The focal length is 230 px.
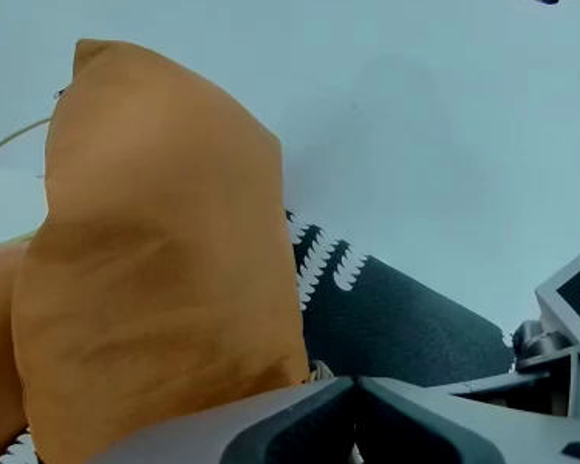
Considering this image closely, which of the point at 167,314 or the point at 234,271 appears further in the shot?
the point at 234,271

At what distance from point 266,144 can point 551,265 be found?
787 millimetres

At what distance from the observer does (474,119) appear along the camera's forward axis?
1.417ft

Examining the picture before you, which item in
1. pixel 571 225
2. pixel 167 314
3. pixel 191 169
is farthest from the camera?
pixel 571 225

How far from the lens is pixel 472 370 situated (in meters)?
0.365

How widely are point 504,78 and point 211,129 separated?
2.309ft

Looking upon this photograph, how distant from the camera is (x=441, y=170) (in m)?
0.460

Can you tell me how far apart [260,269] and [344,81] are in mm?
468

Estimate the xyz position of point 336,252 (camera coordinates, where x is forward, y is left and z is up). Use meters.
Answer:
(0.466, -0.093, -0.042)

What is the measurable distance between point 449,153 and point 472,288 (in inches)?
13.58

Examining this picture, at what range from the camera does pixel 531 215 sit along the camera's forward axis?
0.407m

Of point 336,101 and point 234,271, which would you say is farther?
point 336,101

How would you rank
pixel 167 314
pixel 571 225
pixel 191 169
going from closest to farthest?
pixel 167 314 < pixel 191 169 < pixel 571 225

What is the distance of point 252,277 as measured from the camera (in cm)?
27.0

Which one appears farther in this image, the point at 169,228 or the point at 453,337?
the point at 453,337

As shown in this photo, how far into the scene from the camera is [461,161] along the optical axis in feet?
1.467

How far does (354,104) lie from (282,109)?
163 millimetres

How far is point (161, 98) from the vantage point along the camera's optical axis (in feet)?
0.800

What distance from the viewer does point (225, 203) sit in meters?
0.269

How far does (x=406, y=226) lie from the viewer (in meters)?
0.487

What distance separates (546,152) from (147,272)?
0.852 meters

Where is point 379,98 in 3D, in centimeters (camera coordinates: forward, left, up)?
(47.8, -18.7, 31.2)

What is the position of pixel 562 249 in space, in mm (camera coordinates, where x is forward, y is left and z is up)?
(381, -759, -22)
